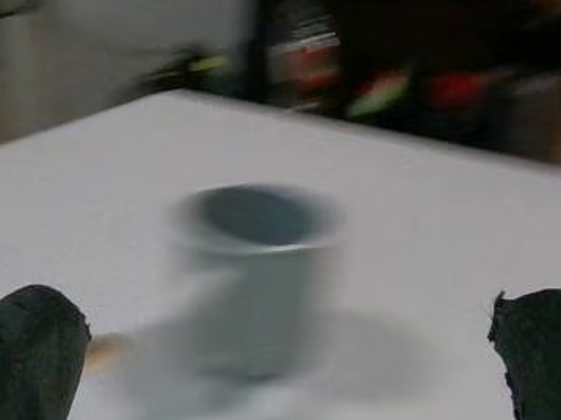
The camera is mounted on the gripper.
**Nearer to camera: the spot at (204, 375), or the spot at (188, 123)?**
the spot at (204, 375)

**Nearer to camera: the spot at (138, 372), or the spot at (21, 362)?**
the spot at (21, 362)

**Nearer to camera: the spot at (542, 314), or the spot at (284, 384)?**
the spot at (542, 314)

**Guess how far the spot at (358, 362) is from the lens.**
13.7in

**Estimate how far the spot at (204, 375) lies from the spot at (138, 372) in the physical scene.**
1.4in

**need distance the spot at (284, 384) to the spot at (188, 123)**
21.5in

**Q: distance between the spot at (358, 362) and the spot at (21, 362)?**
11.4in

